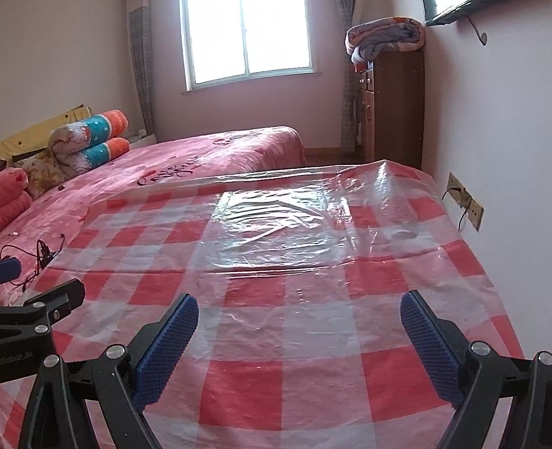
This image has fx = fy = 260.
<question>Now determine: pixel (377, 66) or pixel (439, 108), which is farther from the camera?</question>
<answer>pixel (377, 66)</answer>
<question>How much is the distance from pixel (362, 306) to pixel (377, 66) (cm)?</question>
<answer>approximately 143.5 centimeters</answer>
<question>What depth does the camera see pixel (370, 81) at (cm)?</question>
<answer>approximately 135.3 centimeters</answer>
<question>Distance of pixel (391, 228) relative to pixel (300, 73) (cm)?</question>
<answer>approximately 244.7 centimeters</answer>
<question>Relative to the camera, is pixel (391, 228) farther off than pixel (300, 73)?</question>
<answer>no</answer>
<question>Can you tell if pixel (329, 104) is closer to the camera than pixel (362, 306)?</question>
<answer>no</answer>
